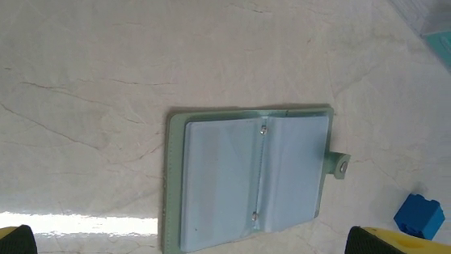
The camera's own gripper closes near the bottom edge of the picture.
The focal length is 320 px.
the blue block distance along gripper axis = 20.5 centimeters
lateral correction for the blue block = 26.3 centimeters to the right
